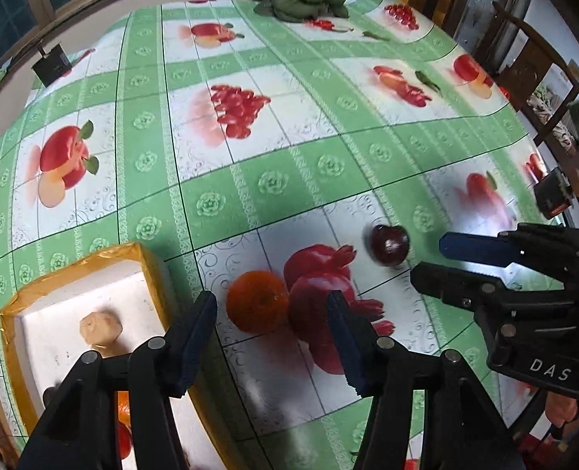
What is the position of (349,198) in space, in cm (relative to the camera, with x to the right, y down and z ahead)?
(4.5, -2.7, 17.8)

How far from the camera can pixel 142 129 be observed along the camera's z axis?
0.192 m

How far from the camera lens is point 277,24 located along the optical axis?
29.6 centimetres

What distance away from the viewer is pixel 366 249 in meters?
0.165

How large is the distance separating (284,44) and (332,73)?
0.100 meters

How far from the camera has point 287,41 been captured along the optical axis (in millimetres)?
268

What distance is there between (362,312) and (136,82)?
1.065 ft

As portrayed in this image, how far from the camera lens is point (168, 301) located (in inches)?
4.81

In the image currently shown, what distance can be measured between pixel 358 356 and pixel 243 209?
12.7cm

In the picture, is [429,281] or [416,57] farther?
[416,57]

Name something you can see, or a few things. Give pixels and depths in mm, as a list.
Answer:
- dark red plum (388, 245): 145 mm
- pale fruit (99, 327): 113 mm
- orange (257, 301): 121 mm

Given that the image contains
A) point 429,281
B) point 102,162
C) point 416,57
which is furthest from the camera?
point 416,57

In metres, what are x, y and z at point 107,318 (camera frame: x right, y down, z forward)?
(-0.119, 0.057, 0.120)

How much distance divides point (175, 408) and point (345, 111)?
286 millimetres

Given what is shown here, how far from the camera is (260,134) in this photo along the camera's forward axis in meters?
0.195

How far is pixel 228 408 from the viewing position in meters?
0.122

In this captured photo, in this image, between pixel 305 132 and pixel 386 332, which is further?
pixel 305 132

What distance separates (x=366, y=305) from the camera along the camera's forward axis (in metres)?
0.152
